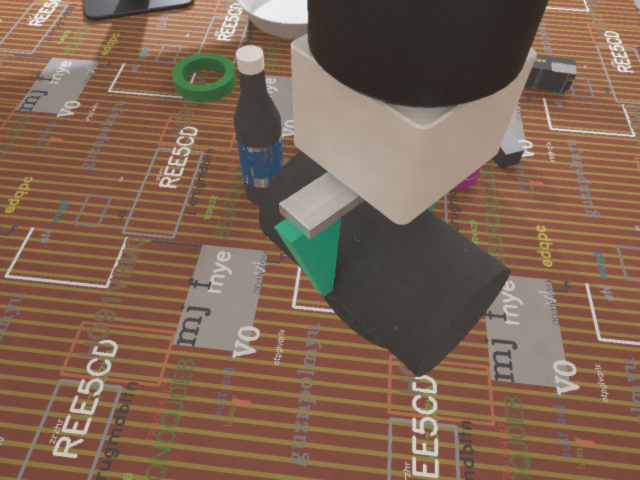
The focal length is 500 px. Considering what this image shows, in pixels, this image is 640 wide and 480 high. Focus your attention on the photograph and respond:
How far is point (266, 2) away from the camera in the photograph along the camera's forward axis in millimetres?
1031

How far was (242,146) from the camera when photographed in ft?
2.09

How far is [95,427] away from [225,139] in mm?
459

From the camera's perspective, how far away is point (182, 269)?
658 mm

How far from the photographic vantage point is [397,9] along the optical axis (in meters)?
0.12

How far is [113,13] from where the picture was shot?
0.99m

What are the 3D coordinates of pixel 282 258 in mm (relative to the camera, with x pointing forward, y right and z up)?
(671, -51, -25)

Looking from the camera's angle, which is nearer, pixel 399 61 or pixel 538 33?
pixel 399 61

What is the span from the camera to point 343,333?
1.997ft

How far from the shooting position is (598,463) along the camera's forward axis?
20.73 inches

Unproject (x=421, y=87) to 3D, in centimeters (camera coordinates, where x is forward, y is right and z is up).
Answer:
(13.4, 2.7, 4.1)

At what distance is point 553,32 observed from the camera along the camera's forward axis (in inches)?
38.99

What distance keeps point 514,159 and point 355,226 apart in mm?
622

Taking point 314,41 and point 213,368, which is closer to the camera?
point 314,41

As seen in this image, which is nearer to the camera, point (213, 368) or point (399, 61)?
point (399, 61)

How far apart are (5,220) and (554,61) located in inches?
36.06

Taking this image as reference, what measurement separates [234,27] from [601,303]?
31.90 inches
